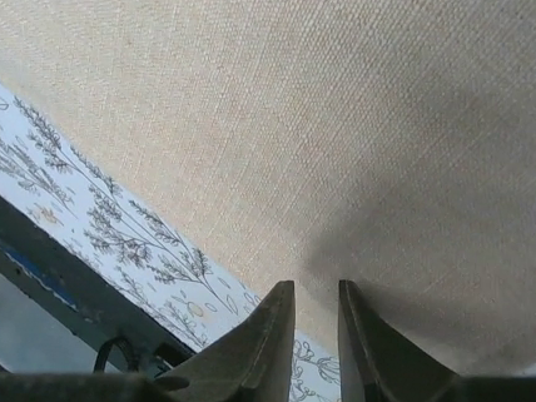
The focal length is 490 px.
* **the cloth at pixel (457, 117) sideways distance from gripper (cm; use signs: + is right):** +3.0
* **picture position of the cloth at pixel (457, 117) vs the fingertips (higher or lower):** higher
